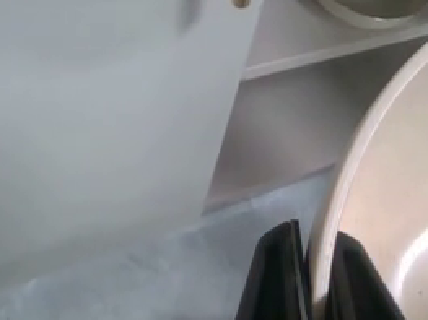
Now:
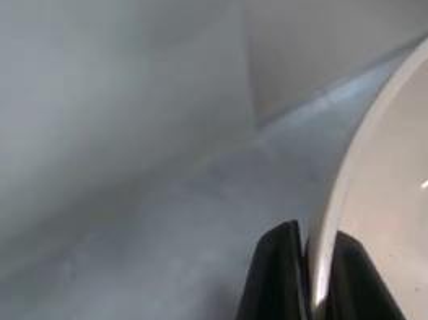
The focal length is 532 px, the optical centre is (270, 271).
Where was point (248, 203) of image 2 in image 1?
[177, 277]
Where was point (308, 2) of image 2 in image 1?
[247, 128]
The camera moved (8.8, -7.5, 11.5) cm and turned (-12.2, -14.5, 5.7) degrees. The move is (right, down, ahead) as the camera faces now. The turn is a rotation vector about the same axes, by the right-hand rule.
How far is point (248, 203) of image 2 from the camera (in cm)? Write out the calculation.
Match in image 1: (177, 277)
Lens distortion: small
With the camera's turn undone = (177, 277) rotated by (12.2, 14.5, -5.7) degrees = (308, 165)
Parallax in x = 308 - 248 = 60 px
Pixels from centre = 308 - 270 = 38 px
Depth = (focal length × move right - pixels from centre × move ahead) / parallax = (532 × 8.8 - 38 × 11.5) / 60 = (4681.6 - 437) / 60 = 4244.6 / 60 = 70.7 cm
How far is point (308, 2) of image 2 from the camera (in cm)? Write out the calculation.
Match in image 1: (247, 128)
Lens distortion: small
With the camera's turn undone = (247, 128) rotated by (12.2, 14.5, -5.7) degrees = (366, -11)
Parallax in x = 366 - 308 = 58 px
Pixels from centre = 366 - 270 = 96 px
Depth = (focal length × move right - pixels from centre × move ahead) / parallax = (532 × 8.8 - 96 × 11.5) / 58 = (4681.6 - 1104) / 58 = 3577.6 / 58 = 61.7 cm
